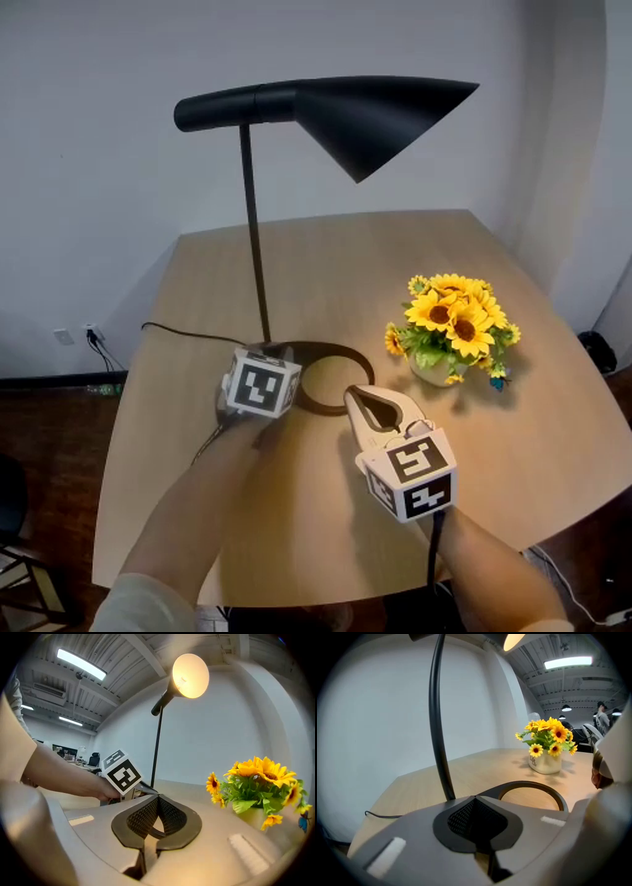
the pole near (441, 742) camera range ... 0.072m
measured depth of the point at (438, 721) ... 0.067m
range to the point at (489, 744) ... 1.007m
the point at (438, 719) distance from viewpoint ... 0.067m
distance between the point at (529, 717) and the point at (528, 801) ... 2.115m
